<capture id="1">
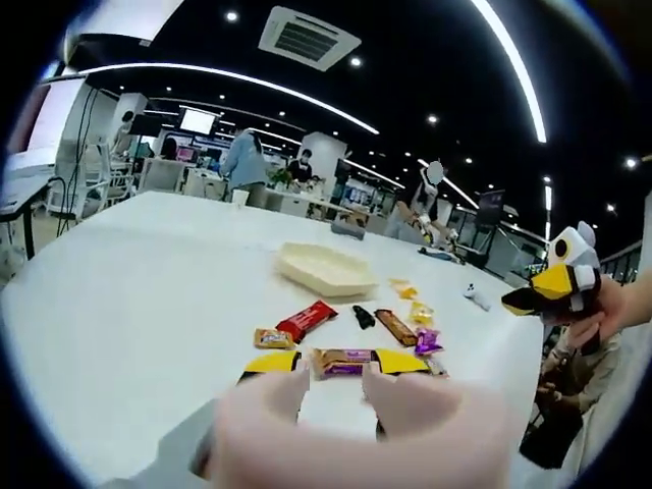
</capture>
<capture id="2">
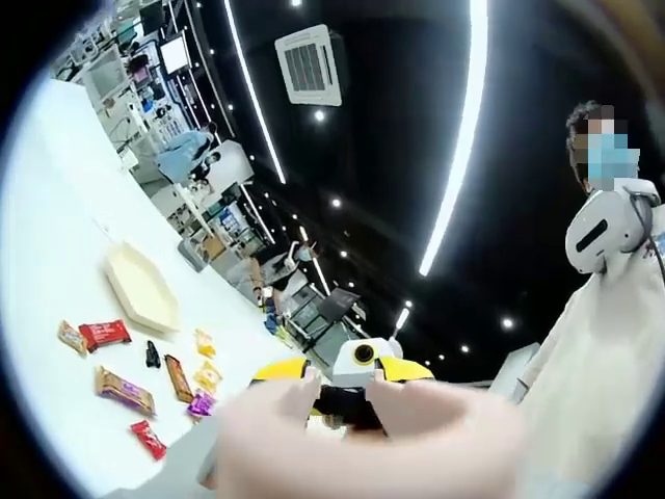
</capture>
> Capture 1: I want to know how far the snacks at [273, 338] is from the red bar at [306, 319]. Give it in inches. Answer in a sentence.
As the crow flies, the snacks at [273, 338] to the red bar at [306, 319] is 2.2 inches.
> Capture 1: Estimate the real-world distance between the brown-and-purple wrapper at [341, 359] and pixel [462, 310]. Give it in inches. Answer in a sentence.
Measured point to point, the brown-and-purple wrapper at [341, 359] and pixel [462, 310] are 17.5 inches apart.
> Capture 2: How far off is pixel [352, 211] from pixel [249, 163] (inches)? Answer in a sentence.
A string stretched from pixel [249, 163] to pixel [352, 211] would measure 138.9 inches.
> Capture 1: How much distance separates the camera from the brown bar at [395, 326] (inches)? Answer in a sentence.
The distance from the camera to the brown bar at [395, 326] comes out to 11.9 inches.
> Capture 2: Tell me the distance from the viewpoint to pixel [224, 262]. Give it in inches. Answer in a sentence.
From where the picture was taken, pixel [224, 262] is about 171.7 inches away.
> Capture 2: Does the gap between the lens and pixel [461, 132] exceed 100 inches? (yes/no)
no
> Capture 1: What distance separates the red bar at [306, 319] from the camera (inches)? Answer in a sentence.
The picture puts the red bar at [306, 319] at a depth of 10.1 inches.
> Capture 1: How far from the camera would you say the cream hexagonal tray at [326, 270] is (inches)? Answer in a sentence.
The scene depth at the cream hexagonal tray at [326, 270] is 18.5 inches.
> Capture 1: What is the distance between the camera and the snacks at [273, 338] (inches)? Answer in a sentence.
The camera sees the snacks at [273, 338] at a depth of 8.2 inches.
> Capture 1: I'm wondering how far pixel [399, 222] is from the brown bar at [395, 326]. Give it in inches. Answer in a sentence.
Measured point to point, the brown bar at [395, 326] and pixel [399, 222] are 59.4 inches apart.
